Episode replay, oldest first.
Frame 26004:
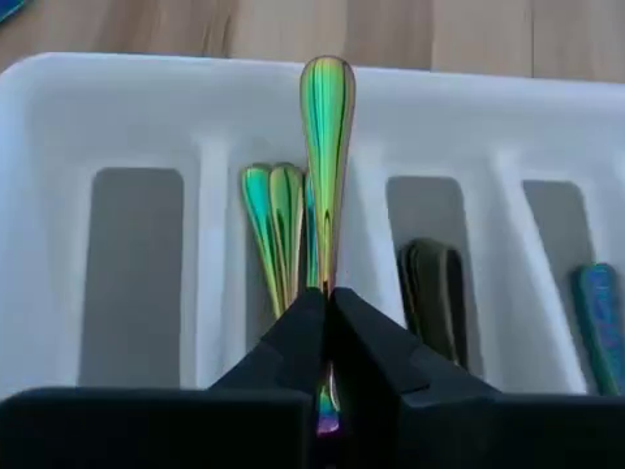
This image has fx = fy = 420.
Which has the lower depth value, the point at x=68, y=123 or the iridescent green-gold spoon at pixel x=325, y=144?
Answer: That would be the iridescent green-gold spoon at pixel x=325, y=144.
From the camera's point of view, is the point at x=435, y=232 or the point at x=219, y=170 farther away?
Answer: Farther: the point at x=435, y=232
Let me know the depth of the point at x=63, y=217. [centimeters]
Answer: I'd estimate 14.5 centimetres.
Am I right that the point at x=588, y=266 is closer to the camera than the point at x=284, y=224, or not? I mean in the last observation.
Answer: no
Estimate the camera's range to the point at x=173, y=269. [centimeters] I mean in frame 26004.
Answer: I'd estimate 16.5 centimetres.
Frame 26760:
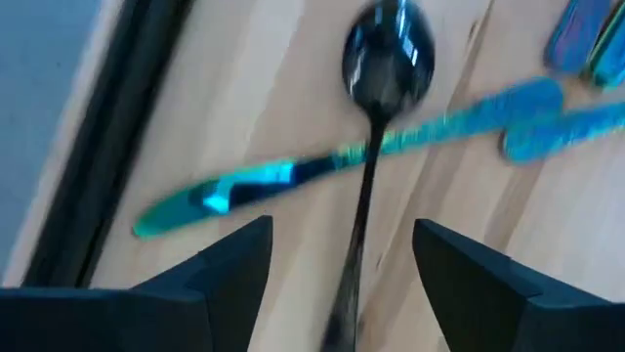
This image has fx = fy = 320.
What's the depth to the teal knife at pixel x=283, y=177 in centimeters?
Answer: Somewhere near 16.7 centimetres.
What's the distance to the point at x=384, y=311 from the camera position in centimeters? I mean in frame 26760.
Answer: It's 17.3 centimetres away.
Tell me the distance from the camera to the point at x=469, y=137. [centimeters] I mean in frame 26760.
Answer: The point at x=469, y=137 sits about 16.7 centimetres away.
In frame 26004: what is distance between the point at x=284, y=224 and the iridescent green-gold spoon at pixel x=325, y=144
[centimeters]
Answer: About 5.7 centimetres.
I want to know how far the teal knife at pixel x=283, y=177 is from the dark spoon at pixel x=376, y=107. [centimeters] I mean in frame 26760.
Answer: Roughly 6.0 centimetres.
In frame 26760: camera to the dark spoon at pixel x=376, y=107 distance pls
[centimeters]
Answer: I'd say 16.0 centimetres.
